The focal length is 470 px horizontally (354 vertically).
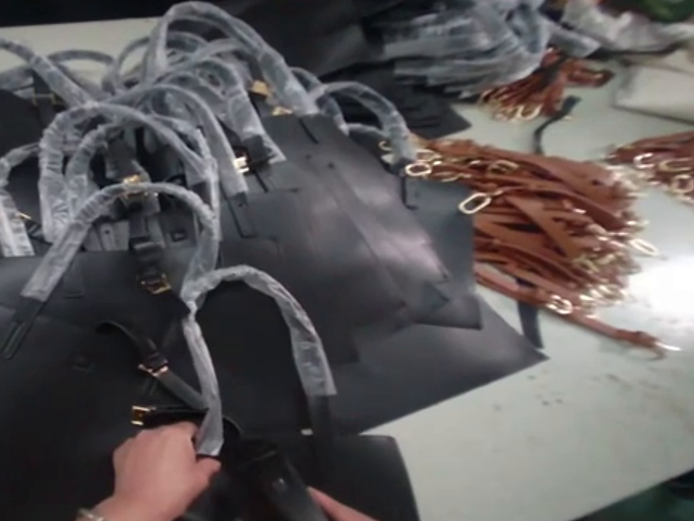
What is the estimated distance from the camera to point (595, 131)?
1.138 meters

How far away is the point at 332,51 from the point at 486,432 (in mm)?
763

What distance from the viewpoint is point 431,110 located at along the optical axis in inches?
38.29

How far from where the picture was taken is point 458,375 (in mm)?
638

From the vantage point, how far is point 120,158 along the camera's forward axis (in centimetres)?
55.0

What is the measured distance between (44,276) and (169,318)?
0.154 meters

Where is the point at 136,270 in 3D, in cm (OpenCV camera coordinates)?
(-22.0, 1.3, 47.8)

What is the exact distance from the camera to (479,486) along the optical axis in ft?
1.795

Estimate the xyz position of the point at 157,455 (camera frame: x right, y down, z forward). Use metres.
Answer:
(-0.151, 0.224, 0.364)

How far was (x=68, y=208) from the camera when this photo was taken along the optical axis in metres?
0.457

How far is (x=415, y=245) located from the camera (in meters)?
0.725

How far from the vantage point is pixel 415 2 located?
0.867 metres

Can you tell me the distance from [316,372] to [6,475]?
34.1 cm

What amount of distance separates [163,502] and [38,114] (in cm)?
62.3

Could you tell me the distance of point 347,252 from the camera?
638 mm

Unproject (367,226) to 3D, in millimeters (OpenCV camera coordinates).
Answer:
(20, -56, 666)
